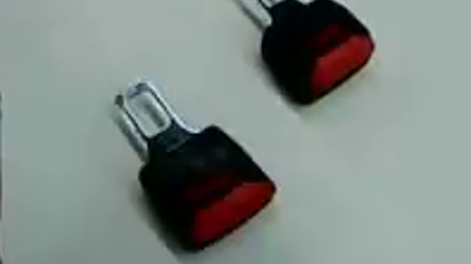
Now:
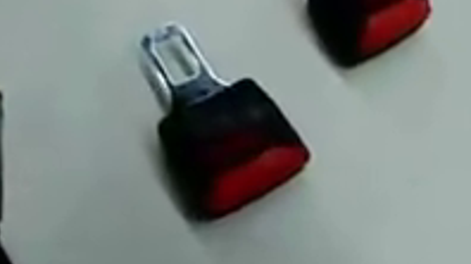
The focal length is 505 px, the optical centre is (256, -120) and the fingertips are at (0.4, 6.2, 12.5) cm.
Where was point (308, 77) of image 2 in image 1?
[267, 119]
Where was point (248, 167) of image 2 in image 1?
[222, 203]
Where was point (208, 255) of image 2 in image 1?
out of view
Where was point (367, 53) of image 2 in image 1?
[319, 92]
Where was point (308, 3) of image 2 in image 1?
[261, 51]
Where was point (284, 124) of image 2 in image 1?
[250, 163]
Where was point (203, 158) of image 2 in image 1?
[181, 198]
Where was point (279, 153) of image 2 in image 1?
[249, 188]
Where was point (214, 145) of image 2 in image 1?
[190, 186]
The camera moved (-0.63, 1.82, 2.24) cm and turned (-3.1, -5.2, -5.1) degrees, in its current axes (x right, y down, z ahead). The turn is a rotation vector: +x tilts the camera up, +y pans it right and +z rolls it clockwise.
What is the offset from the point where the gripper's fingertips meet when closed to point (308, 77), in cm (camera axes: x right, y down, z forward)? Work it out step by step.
In image 1: (267, 119)
Lens distortion: too large to triangulate
Estimated depth ≈ 22.6 cm
Right of the camera ≈ 2.5 cm
Down from the camera ≈ 9.4 cm
From the fingertips = (right, down, depth) - fingertips = (2.5, 9.4, 22.6) - (0.4, 6.2, 12.5) = (2.1, 3.2, 10.1) cm
Between the fingers? no
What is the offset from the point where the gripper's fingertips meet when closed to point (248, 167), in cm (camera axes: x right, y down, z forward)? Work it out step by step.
In image 1: (222, 203)
Lens distortion: too large to triangulate
Estimated depth ≈ 17.3 cm
Right of the camera ≈ -0.3 cm
Down from the camera ≈ 11.2 cm
From the fingertips = (right, down, depth) - fingertips = (-0.3, 11.2, 17.3) - (0.4, 6.2, 12.5) = (-0.7, 5.0, 4.8) cm
Between the fingers? no
